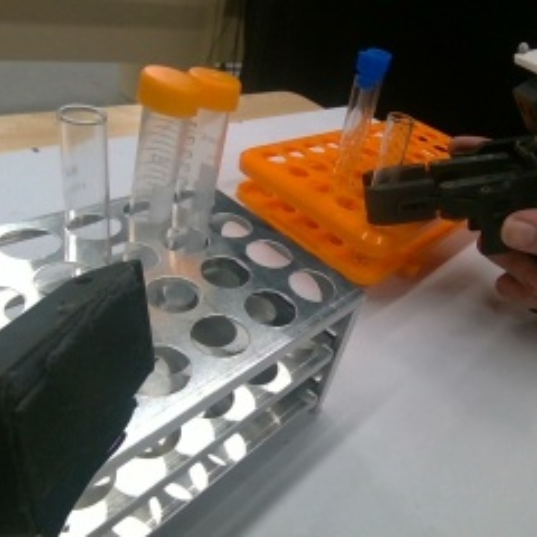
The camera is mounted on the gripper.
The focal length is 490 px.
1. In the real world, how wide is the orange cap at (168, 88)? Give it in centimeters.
Approximately 2.1 cm
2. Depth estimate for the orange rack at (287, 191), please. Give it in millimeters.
Approximately 312 mm
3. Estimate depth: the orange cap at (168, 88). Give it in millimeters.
Approximately 166 mm
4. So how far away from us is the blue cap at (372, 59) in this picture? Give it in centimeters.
Approximately 29.8 cm
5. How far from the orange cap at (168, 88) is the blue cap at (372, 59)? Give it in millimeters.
Approximately 168 mm
